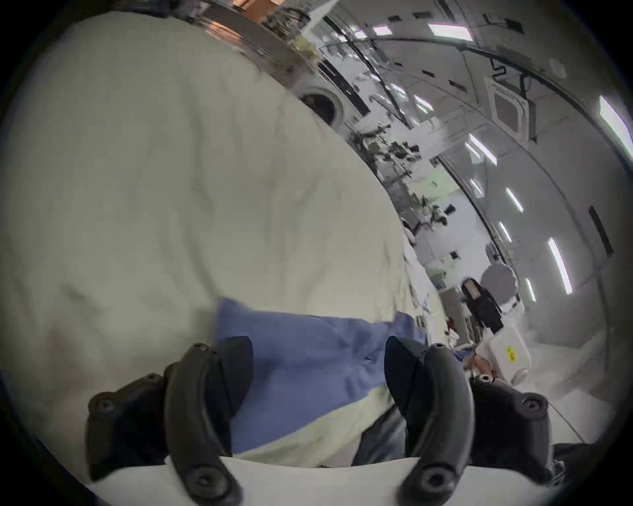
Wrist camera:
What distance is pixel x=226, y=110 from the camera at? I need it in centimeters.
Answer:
23.6 cm
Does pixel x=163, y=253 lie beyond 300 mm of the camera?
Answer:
no
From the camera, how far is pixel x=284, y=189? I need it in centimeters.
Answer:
28.5 cm
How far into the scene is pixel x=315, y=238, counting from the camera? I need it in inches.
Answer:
11.9 in
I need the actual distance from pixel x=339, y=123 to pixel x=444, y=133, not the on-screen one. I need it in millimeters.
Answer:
6468 mm
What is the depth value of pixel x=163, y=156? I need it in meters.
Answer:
0.134 m
